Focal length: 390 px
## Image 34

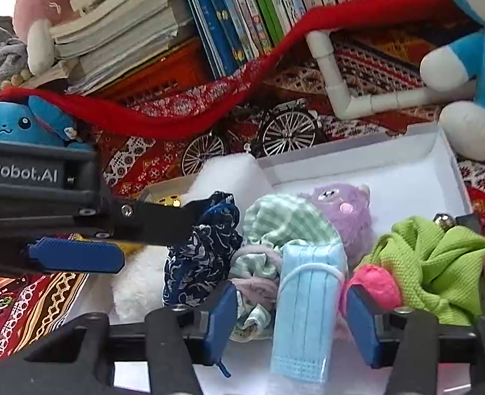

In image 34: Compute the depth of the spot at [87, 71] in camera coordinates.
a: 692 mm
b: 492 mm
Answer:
b
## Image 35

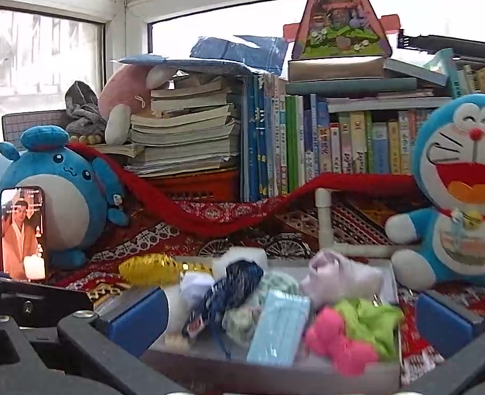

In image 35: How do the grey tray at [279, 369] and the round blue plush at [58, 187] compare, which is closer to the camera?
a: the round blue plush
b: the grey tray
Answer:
b
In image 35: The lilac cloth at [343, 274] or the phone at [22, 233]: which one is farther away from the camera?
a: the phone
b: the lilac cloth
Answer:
a
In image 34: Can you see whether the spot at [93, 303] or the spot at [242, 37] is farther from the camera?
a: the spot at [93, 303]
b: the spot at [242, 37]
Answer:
b
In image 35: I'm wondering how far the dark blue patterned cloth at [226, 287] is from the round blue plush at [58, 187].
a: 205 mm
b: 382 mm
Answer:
b
